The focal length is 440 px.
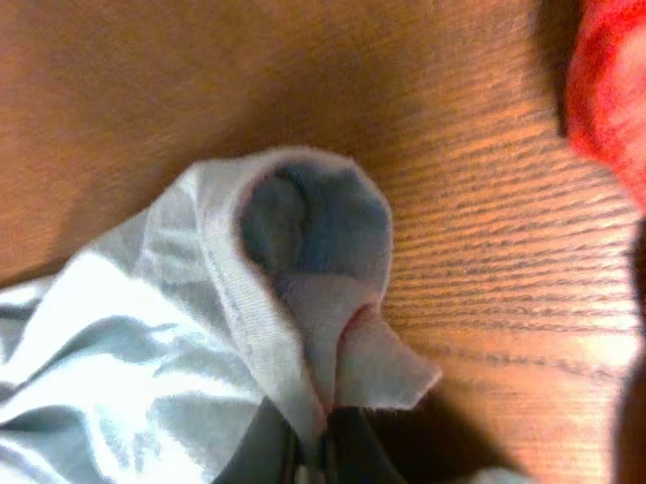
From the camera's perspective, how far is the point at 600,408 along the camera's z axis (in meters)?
0.113

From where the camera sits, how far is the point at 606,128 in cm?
7.8

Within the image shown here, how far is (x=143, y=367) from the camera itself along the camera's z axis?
0.155 metres

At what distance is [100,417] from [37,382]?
3.3 cm

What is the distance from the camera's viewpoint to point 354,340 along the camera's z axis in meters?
0.105

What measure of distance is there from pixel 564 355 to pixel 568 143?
53mm

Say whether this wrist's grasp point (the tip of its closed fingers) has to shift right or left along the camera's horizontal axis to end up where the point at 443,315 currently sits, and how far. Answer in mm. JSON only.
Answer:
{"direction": "right", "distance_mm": 36}

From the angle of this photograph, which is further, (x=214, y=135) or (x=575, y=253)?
(x=214, y=135)

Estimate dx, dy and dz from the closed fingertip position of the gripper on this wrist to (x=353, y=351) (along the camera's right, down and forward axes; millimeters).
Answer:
(11, -8, 9)

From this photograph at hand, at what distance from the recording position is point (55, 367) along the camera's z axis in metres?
0.172

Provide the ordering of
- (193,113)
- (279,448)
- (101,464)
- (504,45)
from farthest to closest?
1. (101,464)
2. (193,113)
3. (504,45)
4. (279,448)

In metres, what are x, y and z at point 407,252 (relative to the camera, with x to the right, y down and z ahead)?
(0.022, 0.003, 0.116)

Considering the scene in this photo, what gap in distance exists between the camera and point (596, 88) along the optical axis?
0.252 feet

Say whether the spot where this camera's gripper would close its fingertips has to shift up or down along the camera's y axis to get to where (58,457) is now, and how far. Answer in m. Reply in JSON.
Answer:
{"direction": "down", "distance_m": 0.060}

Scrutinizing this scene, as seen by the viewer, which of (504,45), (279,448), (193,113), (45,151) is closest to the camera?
(279,448)

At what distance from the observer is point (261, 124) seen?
0.118 meters

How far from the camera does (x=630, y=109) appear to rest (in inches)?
2.93

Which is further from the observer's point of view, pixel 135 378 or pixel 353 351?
pixel 135 378

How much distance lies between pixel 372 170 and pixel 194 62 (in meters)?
0.058

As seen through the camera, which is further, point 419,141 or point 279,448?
point 419,141

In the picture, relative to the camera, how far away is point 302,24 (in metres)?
0.106

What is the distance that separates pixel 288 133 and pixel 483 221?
0.055 m

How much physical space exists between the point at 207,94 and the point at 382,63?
0.050 metres

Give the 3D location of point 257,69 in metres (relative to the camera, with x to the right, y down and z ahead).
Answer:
(-0.017, -0.045, 0.113)

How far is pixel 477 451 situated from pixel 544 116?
97 millimetres

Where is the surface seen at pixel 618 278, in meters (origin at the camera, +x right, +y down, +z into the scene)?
(0.067, 0.008, 0.101)

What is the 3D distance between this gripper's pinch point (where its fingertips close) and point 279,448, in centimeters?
3.3
